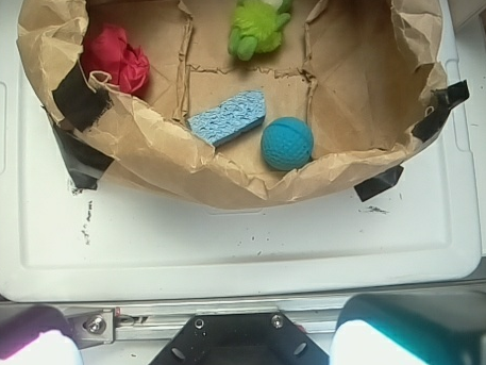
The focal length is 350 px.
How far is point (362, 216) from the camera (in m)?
0.29
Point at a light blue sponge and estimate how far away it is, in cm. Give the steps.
Position in the image: (227, 116)
Edges: (222, 102), (238, 135)
Apparent span = √((238 − 222)² + (135 − 102)²) = 37 px
Real span ≈ 2.9 cm
Depth = focal length × real span / apparent span = 350 × 2.9 / 37 = 27.4 cm
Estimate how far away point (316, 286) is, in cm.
28.2
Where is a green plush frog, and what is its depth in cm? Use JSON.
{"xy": [260, 18], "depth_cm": 27.3}
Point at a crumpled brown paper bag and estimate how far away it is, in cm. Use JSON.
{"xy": [146, 145], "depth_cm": 17.6}
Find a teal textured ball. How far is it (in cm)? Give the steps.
Position in the image: (286, 143)
Edges: (261, 144), (313, 144)
Apparent span = 313 − 261 = 52 px
Real span ≈ 3.9 cm
Depth = focal length × real span / apparent span = 350 × 3.9 / 52 = 26.2 cm
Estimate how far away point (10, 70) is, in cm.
30.8
